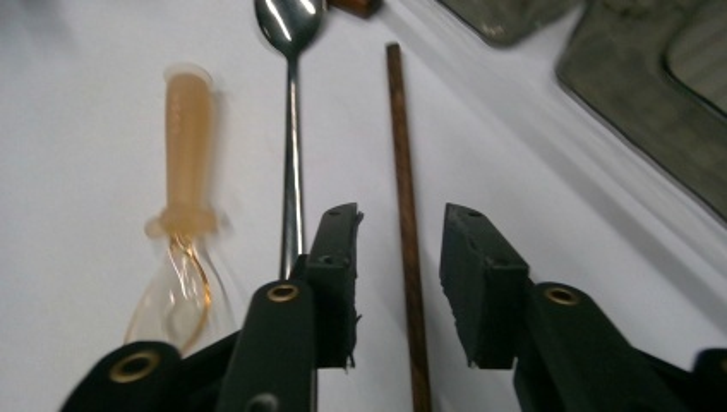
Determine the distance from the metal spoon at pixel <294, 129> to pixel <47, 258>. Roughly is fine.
Approximately 12 cm
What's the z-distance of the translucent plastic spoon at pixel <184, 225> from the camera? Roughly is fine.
Approximately 14 cm
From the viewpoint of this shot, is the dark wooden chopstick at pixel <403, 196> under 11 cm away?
No
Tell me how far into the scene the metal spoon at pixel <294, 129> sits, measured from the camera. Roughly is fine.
Approximately 17 cm
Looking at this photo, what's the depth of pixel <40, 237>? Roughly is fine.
Approximately 16 cm
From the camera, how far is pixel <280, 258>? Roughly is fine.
Approximately 14 cm
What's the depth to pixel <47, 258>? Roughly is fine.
Approximately 15 cm
